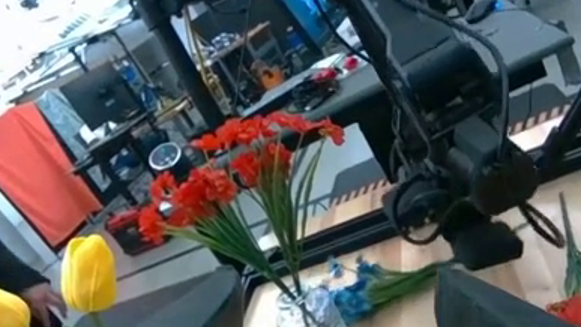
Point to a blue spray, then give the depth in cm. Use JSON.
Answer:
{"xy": [364, 288], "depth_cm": 62.9}

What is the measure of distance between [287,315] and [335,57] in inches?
40.88

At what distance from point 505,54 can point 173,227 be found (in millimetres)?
826

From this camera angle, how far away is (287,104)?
1.25 metres

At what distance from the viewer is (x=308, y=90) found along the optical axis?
1161 millimetres

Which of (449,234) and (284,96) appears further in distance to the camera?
(284,96)

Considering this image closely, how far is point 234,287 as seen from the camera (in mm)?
94

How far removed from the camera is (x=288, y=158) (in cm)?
55.5

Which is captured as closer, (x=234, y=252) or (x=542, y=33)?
(x=234, y=252)

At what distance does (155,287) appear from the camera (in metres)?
3.57

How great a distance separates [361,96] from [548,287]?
60.6 centimetres

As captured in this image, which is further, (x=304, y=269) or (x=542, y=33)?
(x=542, y=33)

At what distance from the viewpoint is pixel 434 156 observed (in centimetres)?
48.7

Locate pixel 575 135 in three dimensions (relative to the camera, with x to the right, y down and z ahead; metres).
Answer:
(0.384, -0.037, 0.651)

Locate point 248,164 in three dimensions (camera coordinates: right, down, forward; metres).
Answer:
(-0.046, 0.002, 0.539)

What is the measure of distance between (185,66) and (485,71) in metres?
0.83

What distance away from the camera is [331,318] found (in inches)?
22.27

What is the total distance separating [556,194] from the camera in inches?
25.09
